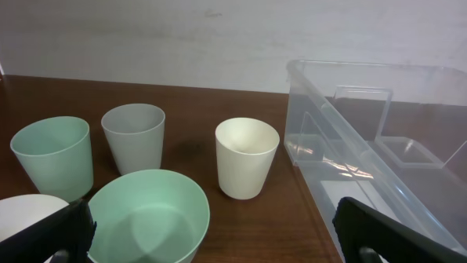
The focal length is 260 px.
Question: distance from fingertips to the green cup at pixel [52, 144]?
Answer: Something like 30.1 centimeters.

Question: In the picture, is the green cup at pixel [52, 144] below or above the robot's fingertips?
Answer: The green cup at pixel [52, 144] appears above the robot's fingertips in the picture.

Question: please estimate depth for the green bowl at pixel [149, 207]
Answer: Approximately 30.1 centimeters.

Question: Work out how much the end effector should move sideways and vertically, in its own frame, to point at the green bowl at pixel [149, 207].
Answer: Move 8.0 centimeters left and 15.0 centimeters down.

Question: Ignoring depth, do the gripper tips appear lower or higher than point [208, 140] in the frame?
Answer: In the frame, the gripper tips appear lower than point [208, 140].

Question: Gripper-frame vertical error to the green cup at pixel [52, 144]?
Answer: Move the gripper 9.0 centimeters down.

